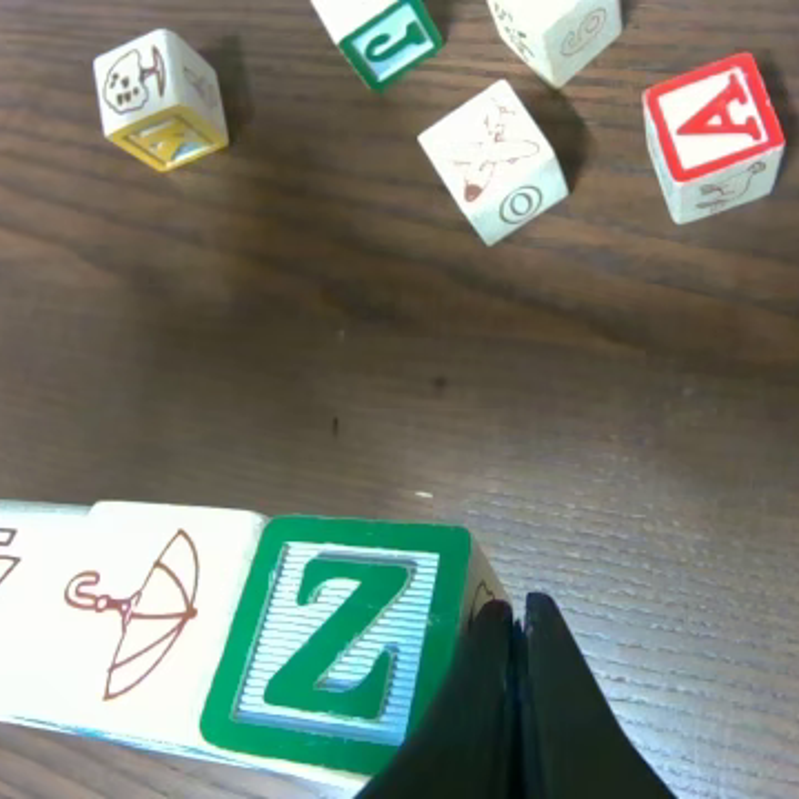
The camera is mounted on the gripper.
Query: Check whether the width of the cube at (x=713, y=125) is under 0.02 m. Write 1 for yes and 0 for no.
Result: 0
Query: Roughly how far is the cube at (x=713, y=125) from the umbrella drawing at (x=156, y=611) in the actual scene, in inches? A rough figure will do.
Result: 7
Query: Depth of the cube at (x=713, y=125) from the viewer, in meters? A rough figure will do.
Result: 0.18
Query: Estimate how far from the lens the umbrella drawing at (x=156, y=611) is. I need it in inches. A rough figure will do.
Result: 4
